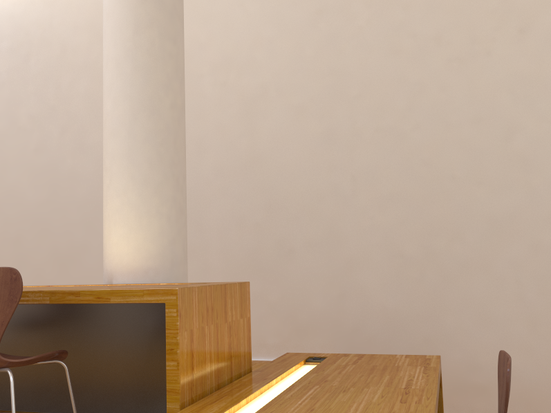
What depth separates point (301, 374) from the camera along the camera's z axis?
2.64m

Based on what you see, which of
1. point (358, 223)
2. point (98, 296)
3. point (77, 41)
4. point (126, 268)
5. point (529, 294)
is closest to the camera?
point (98, 296)

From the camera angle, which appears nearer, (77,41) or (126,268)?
(126,268)

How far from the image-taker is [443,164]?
428 centimetres

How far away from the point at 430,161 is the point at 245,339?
2239 mm

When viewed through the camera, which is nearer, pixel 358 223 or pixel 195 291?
pixel 195 291

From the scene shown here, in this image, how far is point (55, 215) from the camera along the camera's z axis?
508 centimetres

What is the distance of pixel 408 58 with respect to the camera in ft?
14.4

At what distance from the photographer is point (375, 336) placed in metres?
4.29

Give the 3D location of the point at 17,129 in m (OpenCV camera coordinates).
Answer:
(-2.26, -0.67, 5.26)

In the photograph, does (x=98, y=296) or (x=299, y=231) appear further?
(x=299, y=231)

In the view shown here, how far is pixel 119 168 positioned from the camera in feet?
9.78

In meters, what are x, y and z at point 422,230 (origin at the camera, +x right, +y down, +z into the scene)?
(1.01, 0.16, 4.27)

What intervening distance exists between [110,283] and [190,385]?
3.53ft

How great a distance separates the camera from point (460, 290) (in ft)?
13.7

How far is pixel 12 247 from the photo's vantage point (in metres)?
5.17

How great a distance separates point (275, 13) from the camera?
4.71 metres

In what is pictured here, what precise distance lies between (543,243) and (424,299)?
2.75ft

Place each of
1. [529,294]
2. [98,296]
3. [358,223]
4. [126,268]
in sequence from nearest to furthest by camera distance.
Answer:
[98,296] < [126,268] < [529,294] < [358,223]

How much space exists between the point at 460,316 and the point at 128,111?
258 centimetres

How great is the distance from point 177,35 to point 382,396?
2062 millimetres

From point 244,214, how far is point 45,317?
1963mm

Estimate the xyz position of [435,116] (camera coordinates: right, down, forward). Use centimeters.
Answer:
(111, -62, 432)
